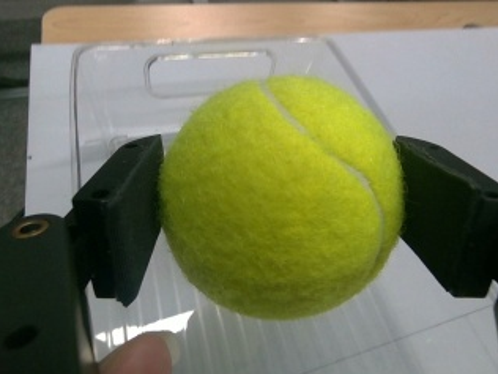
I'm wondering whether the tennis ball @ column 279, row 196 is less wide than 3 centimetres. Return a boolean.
false

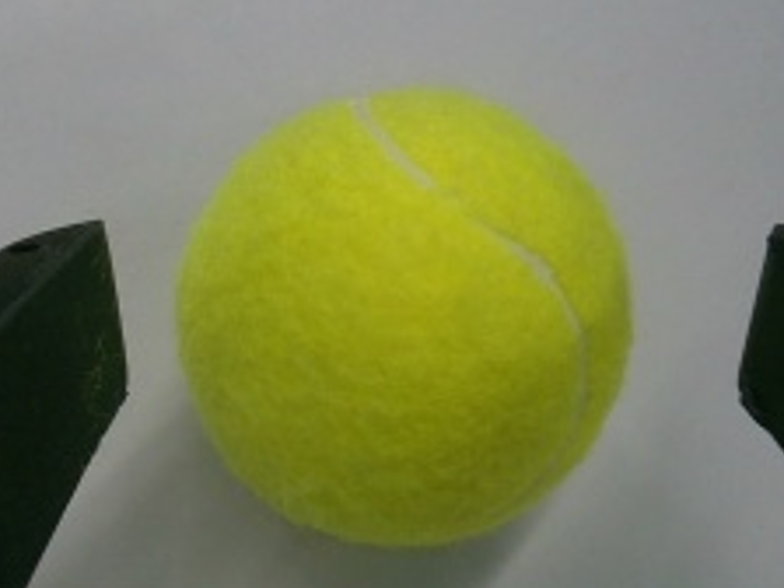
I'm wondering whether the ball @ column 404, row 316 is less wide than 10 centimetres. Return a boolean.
true

